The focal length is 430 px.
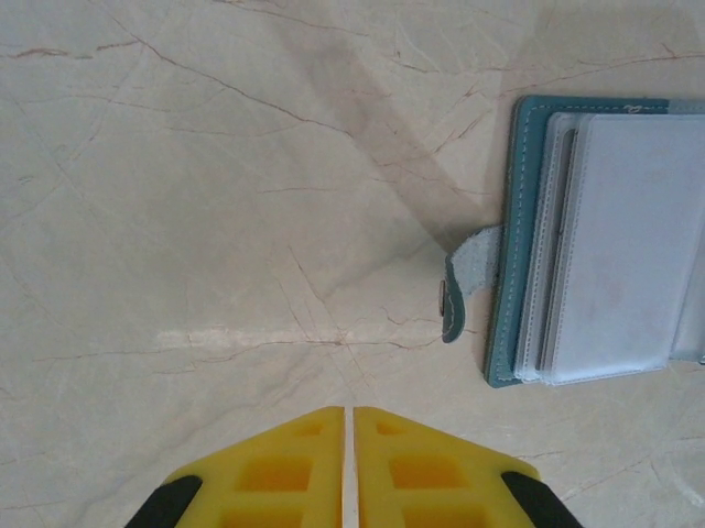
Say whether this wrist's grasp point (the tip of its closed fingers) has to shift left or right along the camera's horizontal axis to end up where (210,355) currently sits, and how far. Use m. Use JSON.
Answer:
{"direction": "left", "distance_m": 0.044}

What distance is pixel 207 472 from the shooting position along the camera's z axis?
2.53 inches

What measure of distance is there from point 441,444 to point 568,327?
10.2 cm

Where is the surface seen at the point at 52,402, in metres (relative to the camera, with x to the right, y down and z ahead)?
(-0.088, 0.041, 0.128)

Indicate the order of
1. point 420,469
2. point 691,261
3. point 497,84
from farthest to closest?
1. point 691,261
2. point 497,84
3. point 420,469

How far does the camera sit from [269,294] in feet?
0.443

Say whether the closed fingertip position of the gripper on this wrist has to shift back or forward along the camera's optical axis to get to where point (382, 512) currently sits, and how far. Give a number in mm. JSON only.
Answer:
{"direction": "back", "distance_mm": 38}

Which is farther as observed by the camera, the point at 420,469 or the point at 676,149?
the point at 676,149

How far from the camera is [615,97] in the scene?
0.471ft

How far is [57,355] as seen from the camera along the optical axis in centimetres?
12.5

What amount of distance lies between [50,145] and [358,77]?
8.3cm

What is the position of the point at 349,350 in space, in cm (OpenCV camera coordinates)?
(0.1, 2.9, 14.8)

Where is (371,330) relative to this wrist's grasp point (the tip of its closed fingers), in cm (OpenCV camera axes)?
(0.8, -1.3, 5.5)

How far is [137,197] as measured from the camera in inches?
4.63

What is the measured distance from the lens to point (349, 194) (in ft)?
0.432

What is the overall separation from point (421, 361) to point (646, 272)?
8.6 cm

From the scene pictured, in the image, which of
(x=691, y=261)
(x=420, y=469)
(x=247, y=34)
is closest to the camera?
(x=420, y=469)

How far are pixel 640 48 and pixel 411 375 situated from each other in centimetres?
13.4

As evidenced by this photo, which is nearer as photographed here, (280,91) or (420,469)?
(420,469)

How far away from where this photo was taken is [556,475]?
7.64 inches

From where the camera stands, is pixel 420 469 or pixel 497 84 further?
pixel 497 84

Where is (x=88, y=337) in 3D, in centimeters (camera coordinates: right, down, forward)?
(-7.5, 2.1, 12.5)

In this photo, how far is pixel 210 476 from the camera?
6.3 cm

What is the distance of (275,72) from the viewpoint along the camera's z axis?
0.116 meters

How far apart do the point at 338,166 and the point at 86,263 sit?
7.6cm

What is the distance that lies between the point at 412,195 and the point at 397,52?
0.042m

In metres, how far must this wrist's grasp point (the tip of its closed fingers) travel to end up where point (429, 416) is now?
0.082
